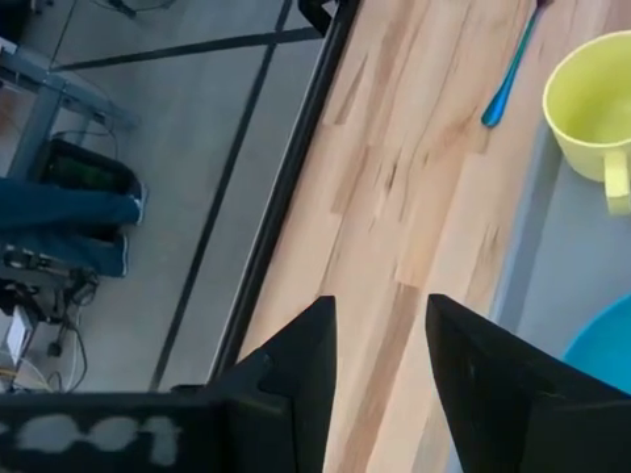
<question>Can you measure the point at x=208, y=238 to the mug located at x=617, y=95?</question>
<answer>Approx. 2.05 m.</answer>
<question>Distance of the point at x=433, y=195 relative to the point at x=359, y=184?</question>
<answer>Approx. 0.10 m.</answer>
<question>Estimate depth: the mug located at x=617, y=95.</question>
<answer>Approx. 0.34 m.</answer>
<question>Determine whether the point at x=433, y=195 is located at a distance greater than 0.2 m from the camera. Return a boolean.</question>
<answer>True</answer>
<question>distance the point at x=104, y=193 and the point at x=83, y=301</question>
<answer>Approx. 0.80 m.</answer>
